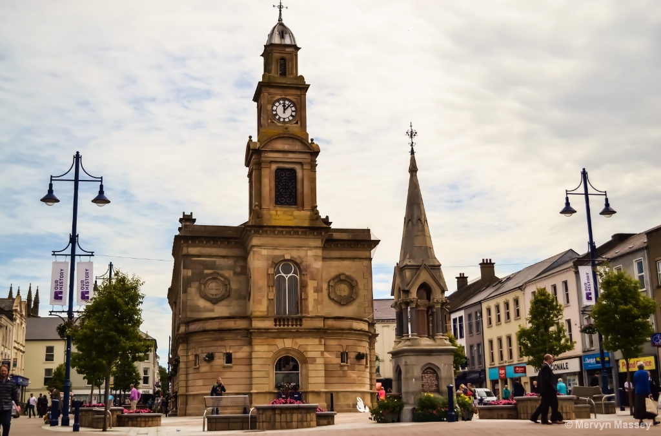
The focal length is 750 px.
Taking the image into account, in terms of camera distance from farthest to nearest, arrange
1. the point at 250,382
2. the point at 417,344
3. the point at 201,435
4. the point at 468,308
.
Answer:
the point at 468,308 → the point at 250,382 → the point at 417,344 → the point at 201,435

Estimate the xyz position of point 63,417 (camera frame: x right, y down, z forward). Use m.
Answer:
(-11.24, 8.41, 31.67)

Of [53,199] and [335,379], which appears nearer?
[53,199]

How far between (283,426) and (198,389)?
2158cm

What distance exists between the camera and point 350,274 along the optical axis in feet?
176

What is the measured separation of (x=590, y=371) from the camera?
5453 cm

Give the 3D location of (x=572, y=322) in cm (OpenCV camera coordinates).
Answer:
(1825, 785, 5662)

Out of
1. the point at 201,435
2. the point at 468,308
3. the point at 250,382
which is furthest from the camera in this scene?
the point at 468,308

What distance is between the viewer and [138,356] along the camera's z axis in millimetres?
33469

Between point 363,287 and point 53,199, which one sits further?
point 363,287

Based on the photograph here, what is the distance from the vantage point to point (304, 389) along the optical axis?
46500 mm

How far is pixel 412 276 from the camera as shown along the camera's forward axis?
30.0m

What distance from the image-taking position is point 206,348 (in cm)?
4641

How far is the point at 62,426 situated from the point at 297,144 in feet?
86.4

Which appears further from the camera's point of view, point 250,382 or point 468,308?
point 468,308

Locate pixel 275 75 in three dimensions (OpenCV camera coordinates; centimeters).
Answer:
(-396, -1033, 5459)

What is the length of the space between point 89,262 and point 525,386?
43.1 meters

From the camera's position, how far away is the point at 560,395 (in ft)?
88.7

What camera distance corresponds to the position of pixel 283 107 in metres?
54.0

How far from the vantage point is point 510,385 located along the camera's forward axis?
66250 millimetres

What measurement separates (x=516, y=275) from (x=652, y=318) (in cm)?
2495

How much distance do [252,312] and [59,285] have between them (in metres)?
17.8

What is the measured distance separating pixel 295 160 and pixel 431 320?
80.4ft
